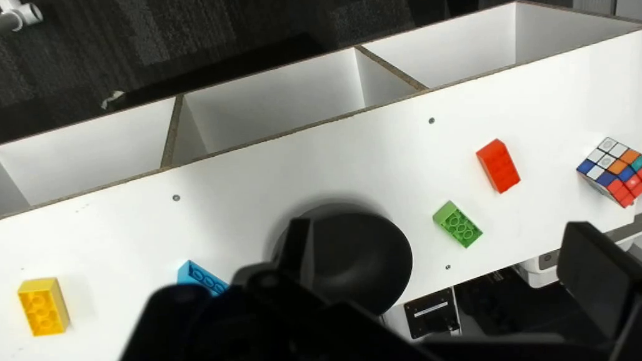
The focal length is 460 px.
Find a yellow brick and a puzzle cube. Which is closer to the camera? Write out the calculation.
Yellow brick: pixel (43, 306), depth: about 49.0 cm
Puzzle cube: pixel (617, 171), depth: about 59.2 cm
Depths: 49.0 < 59.2
Closer: yellow brick
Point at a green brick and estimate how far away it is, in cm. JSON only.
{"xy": [457, 225], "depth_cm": 62.1}
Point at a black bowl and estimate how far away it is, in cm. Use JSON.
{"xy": [383, 245], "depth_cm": 54.5}
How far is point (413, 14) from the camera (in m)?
1.184
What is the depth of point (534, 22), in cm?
74.7
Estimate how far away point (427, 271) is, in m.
0.653
